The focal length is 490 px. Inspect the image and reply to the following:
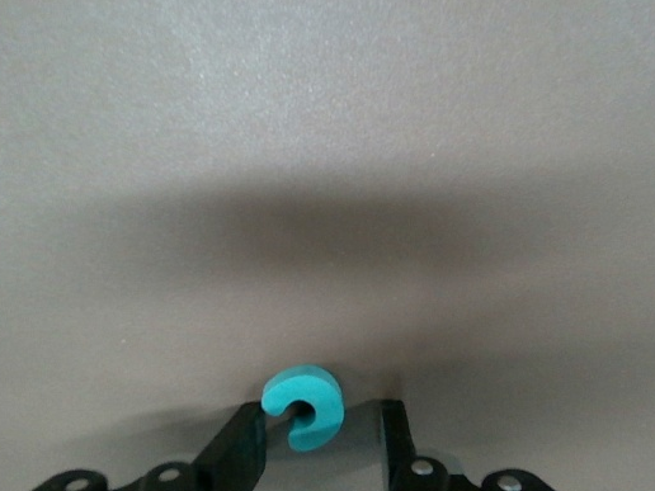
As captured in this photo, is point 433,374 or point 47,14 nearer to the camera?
point 47,14

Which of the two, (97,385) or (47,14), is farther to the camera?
(97,385)

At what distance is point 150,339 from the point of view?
5.90 inches

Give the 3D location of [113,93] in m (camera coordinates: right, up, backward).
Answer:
(-0.058, 0.042, -0.136)

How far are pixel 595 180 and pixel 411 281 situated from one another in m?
0.064

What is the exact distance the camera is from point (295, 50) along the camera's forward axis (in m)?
0.135

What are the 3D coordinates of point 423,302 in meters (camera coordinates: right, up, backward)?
(0.030, -0.018, -0.150)

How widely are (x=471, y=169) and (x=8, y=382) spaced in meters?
0.152

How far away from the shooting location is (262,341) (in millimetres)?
151

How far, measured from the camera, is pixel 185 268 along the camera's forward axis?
146 mm

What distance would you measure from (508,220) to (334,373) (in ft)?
0.234

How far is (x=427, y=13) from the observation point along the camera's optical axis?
0.134 meters

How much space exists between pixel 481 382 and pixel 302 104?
103mm

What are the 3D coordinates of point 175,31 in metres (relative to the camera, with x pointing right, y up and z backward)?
(-0.041, 0.058, -0.133)

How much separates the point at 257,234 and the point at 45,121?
2.56 inches

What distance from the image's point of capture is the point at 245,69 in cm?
13.6

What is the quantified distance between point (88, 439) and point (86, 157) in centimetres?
8.7

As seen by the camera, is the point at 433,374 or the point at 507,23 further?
the point at 433,374

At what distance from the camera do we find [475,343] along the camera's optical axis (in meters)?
0.154

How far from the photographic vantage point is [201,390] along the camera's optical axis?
154 millimetres

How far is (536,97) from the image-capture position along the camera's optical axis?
13.9cm
